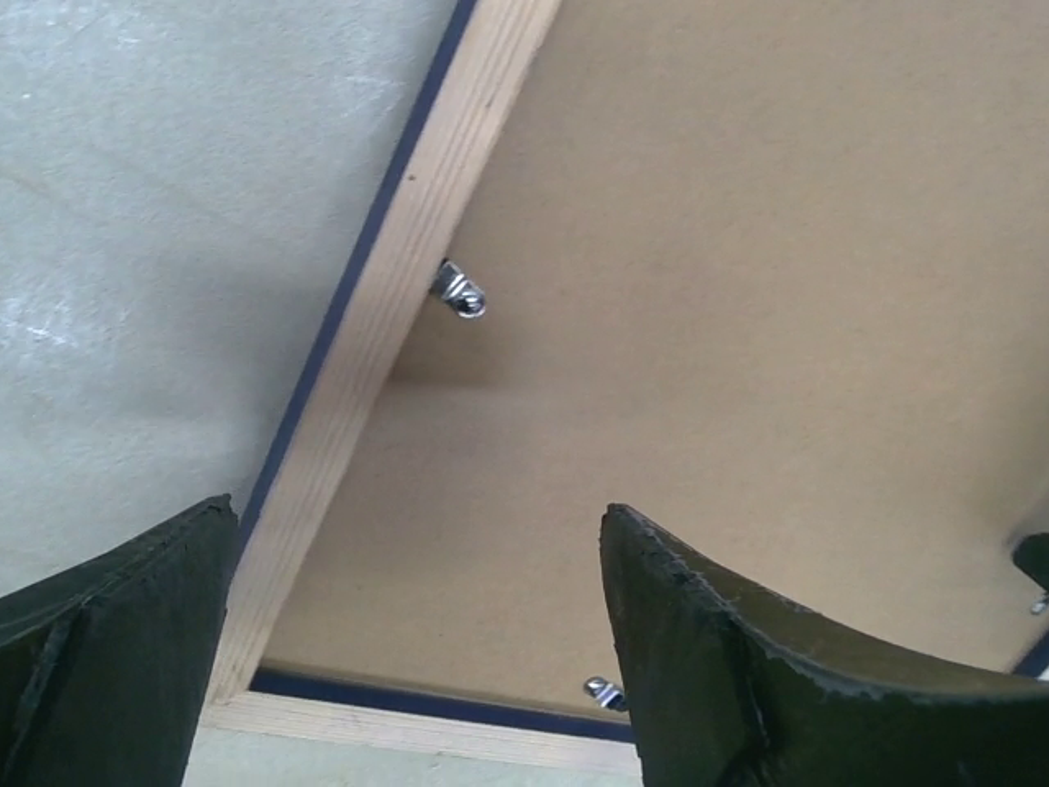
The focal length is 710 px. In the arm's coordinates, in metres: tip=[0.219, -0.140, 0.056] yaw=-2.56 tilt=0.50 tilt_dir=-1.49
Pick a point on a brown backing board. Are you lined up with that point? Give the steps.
Brown backing board: at (800, 233)
Going straight down, the gripper lands at: (384, 430)
Gap right in the image ≈ 0.116 m
Gap up in the image ≈ 0.047 m
Image right, in the arm's axes = (cos(yaw), sin(yaw)) = (cos(-2.56), sin(-2.56)) = (-0.836, -0.549)
Image up, in the arm's axes = (-sin(yaw), cos(yaw)) = (0.549, -0.836)
Move = gap right * image right + gap up * image up = 0.116 * (-0.836, -0.549) + 0.047 * (0.549, -0.836) = (-0.071, -0.103) m
Goal = tip + move = (0.219, -0.140) + (-0.071, -0.103) = (0.148, -0.243) m
Distance to move = sqrt((-0.071)^2 + (-0.103)^2) = 0.125 m
Lined up (within 0.02 m)? 0.125 >= 0.02, so no
